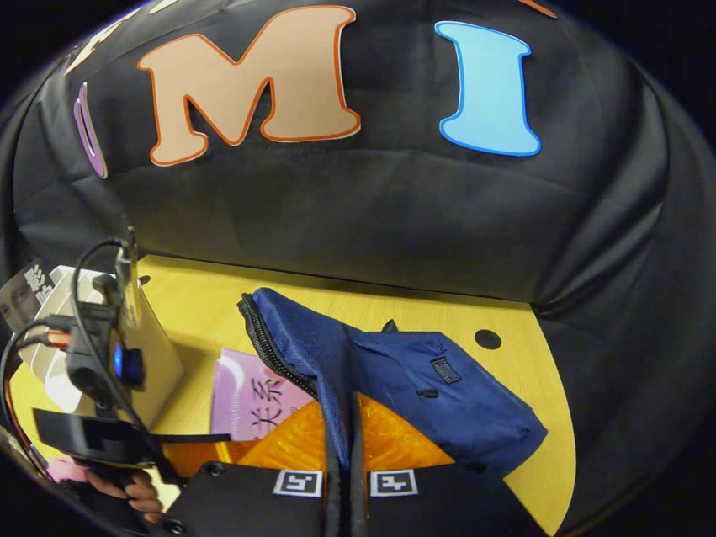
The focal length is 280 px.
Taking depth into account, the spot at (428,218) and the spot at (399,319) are 22.3 cm apart.
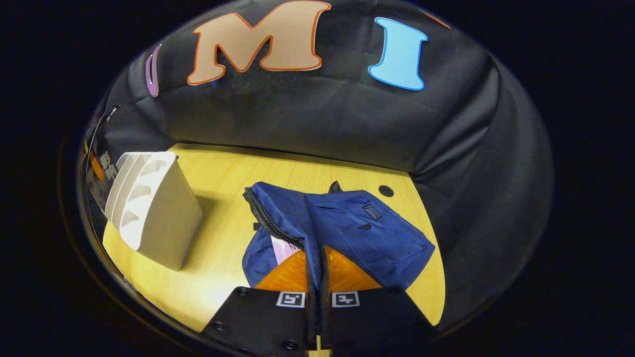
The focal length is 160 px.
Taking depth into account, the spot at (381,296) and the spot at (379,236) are 30.8 cm apart.
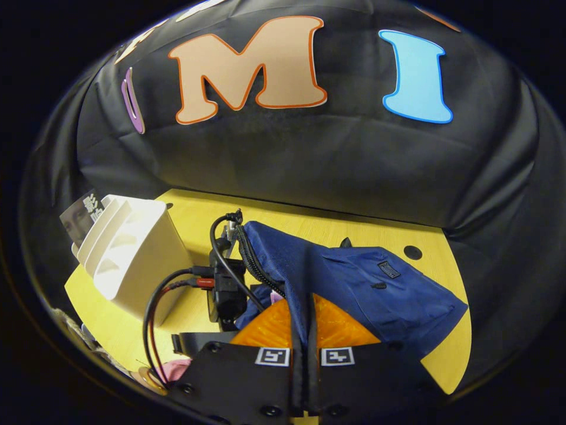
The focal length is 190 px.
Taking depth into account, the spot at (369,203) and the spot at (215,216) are 48.0 cm apart.
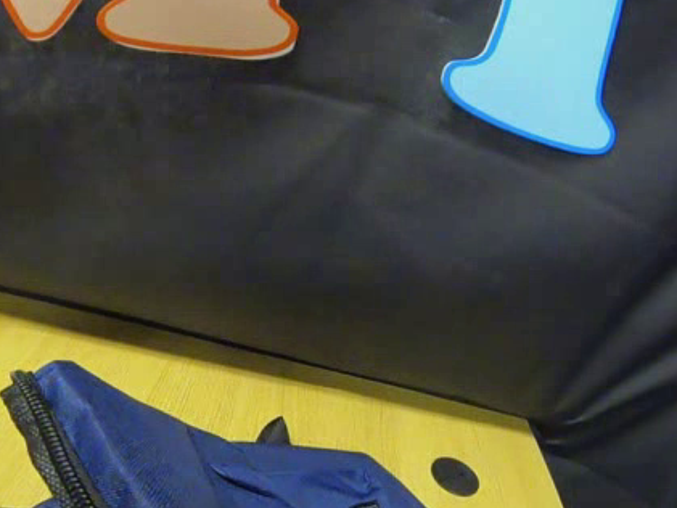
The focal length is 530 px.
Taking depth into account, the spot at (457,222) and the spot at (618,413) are 36.7 cm apart.
